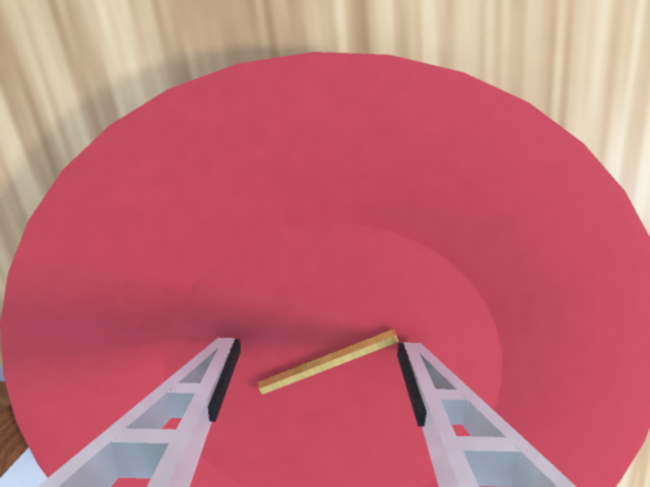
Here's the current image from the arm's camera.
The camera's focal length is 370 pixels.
**In the gripper frame, what's the up/down move from the current aim to the plate seen at (330, 260)?
a: up 0.026 meters b: down 0.026 meters**
a

**What left/right and up/down correction puts the driver bit seen at (328, 361) dead ahead of the jaws, in m?**
right 0.003 meters, down 0.004 meters

**am I lined up on point (122, 108) to within 0.034 meters
a: No b: Yes**
a

**If the gripper were to line up with point (87, 58), would it shift left or right?
a: left b: right**
a

**Find how much point (87, 58) is above or below the end effector axis, per the wrist camera.
a: down 0.078 meters b: up 0.078 meters**
b

**left or right to line up w/ point (645, 112)?
a: right b: left**
a

